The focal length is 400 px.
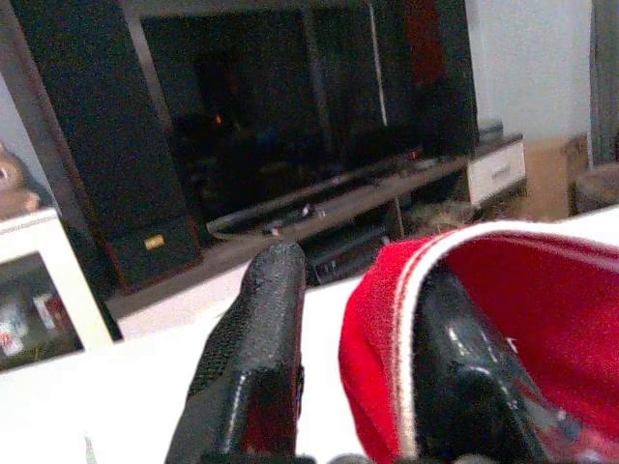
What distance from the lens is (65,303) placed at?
983mm

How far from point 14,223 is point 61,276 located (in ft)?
0.525

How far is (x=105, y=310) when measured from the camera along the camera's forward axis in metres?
1.074

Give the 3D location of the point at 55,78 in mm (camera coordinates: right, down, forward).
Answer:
(-619, -370, 952)

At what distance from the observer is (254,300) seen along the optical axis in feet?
0.226

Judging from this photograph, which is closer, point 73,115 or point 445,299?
point 445,299

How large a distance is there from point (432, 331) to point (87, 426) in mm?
461

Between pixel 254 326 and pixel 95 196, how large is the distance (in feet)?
3.683

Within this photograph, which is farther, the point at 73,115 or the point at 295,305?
the point at 73,115

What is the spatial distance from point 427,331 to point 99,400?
0.494 meters

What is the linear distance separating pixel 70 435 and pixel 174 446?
0.439m

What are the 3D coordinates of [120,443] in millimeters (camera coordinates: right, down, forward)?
(-177, 196, 364)

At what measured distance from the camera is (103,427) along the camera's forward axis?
39.3 centimetres

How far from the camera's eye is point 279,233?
4.366 ft

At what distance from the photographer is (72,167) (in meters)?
1.032

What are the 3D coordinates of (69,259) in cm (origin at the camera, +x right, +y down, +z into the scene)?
(-60.3, 7.0, 97.8)

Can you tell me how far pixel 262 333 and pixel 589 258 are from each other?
2.29 inches

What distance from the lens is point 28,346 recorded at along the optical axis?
3.291 feet

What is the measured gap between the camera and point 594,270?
7.1cm

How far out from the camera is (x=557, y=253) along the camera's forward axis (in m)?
0.069
